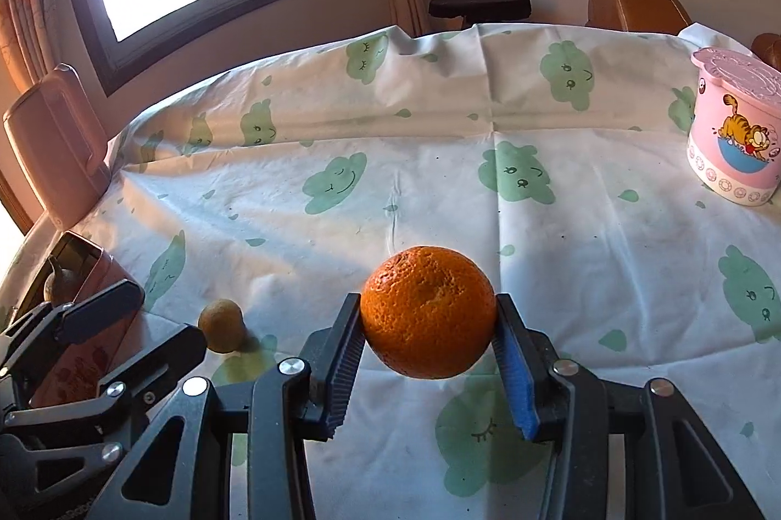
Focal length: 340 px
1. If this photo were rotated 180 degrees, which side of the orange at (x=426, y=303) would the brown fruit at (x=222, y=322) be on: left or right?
right
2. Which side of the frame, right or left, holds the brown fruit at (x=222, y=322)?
left
